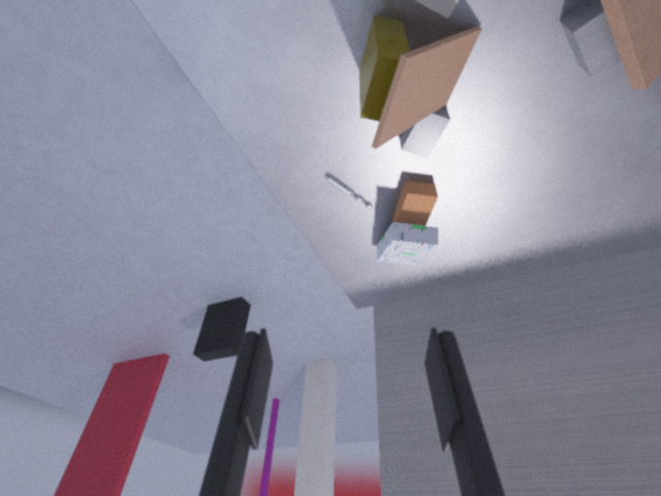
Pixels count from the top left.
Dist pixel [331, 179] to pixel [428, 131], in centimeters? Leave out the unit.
14.6

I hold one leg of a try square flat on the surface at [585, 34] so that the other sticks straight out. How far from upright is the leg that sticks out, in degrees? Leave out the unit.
0

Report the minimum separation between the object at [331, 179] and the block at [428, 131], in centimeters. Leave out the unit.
10.0

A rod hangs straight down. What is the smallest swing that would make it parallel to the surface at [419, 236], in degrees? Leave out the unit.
23

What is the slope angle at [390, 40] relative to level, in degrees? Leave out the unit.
90

